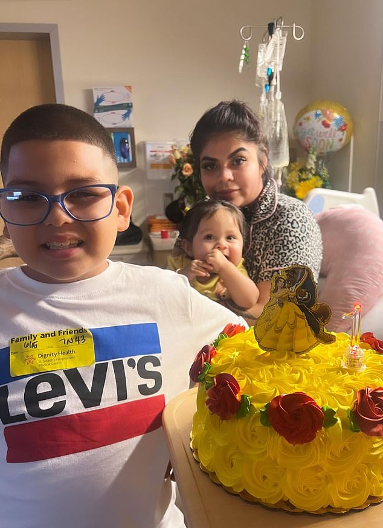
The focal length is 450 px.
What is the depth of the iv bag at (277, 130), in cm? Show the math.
Endpoints: (274, 100), (279, 169)
True span: about 37.2 cm
Apparent span = sqrt((279 - 274)^2 + (169 - 100)^2) = 69 px
Depth = focal length * true span / apparent span = 450 * 37.2 / 69 = 242.6 cm
